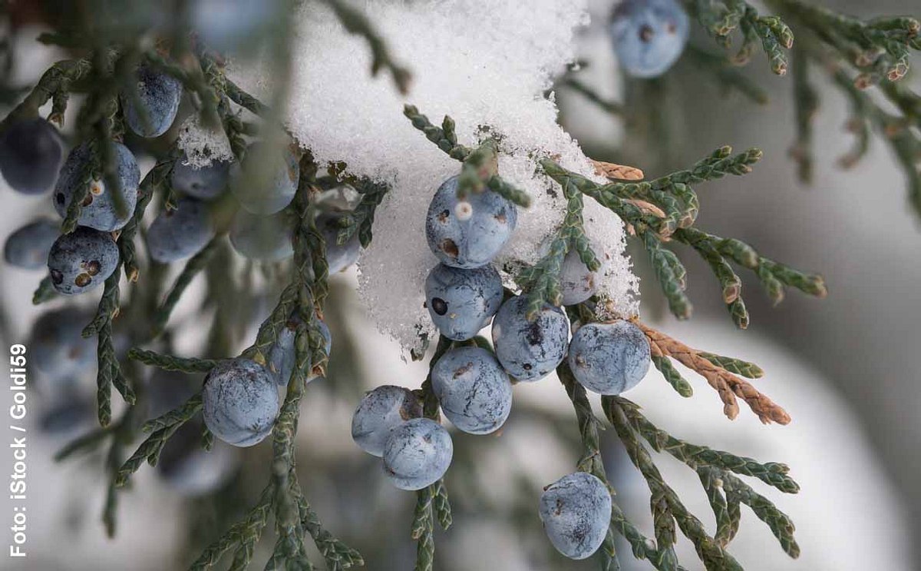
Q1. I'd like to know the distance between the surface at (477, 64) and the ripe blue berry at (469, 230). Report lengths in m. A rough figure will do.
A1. about 0.03 meters

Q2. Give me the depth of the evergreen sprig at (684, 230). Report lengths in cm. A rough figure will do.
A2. about 9 centimeters

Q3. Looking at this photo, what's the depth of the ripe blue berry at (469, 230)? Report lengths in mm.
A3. about 82 millimeters

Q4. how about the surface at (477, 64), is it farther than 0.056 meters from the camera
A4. yes

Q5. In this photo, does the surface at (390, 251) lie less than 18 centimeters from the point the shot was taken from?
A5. yes

